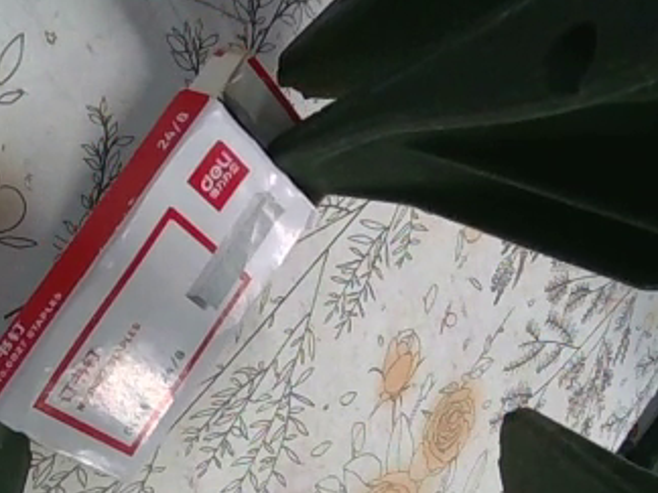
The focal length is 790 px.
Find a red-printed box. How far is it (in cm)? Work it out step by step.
Pixel: (187, 234)
Edge pixels: (40, 443), (285, 103)
Apparent span = sqrt((285 - 40)^2 + (443 - 103)^2) = 419 px
Real span: about 7.8 cm
Depth = focal length * real span / apparent span = 790 * 7.8 / 419 = 14.7 cm
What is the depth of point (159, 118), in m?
0.155
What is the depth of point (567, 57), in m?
0.094
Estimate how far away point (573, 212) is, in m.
0.142
